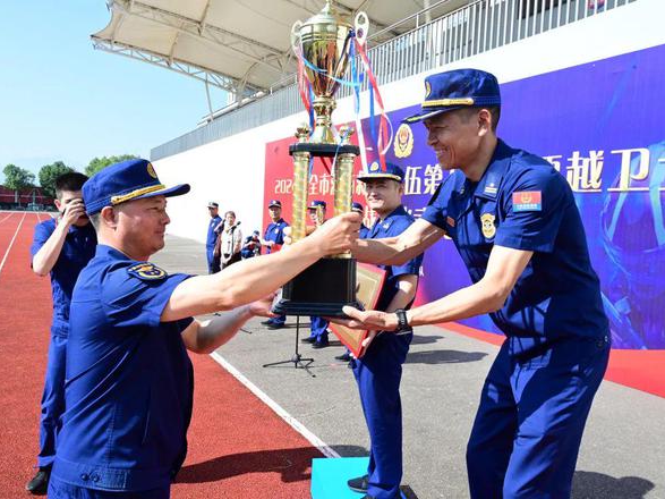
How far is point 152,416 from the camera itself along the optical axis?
1.65 meters

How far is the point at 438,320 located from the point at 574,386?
1.86ft

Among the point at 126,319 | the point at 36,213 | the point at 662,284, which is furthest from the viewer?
the point at 36,213

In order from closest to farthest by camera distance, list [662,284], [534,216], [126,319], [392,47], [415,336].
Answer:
1. [126,319]
2. [534,216]
3. [662,284]
4. [415,336]
5. [392,47]

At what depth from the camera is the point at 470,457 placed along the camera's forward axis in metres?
2.25

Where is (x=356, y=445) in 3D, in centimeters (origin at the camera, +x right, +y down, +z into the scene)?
(19, 158, 399)

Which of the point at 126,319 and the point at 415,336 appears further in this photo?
the point at 415,336

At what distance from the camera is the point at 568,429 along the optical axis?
189 cm

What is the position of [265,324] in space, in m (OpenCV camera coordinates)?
(-1.16, 1.31, 8.50)

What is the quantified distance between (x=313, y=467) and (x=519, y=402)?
193 centimetres

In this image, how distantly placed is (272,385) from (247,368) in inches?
29.0

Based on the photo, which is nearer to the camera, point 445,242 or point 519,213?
point 519,213

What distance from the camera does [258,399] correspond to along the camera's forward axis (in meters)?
4.96

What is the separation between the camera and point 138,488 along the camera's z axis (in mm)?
1617

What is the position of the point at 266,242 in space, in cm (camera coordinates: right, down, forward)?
(-119, -13, 887)

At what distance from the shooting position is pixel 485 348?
7141 mm

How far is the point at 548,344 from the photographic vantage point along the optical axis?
1996 millimetres

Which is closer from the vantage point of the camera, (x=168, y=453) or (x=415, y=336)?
(x=168, y=453)

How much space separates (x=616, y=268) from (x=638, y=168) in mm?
1126

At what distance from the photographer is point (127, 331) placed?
1.61 meters

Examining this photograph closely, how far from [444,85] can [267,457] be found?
119 inches

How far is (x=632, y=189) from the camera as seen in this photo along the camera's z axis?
5.49m

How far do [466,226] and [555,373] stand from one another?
704 millimetres
